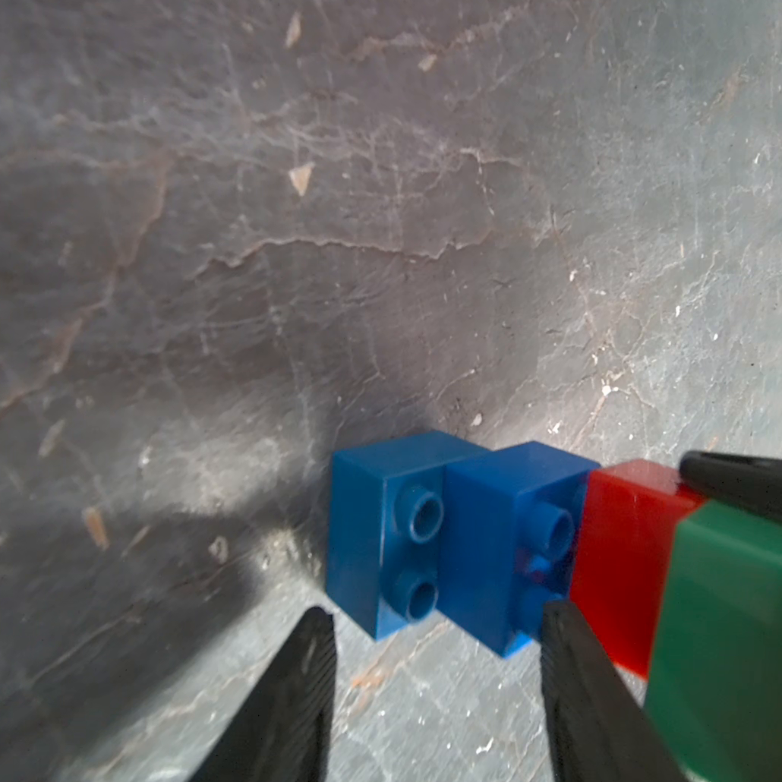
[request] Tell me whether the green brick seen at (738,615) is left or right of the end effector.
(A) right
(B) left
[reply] (A) right
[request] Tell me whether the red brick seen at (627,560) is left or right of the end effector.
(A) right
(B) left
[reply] (A) right
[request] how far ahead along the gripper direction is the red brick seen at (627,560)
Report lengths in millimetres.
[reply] 6 millimetres
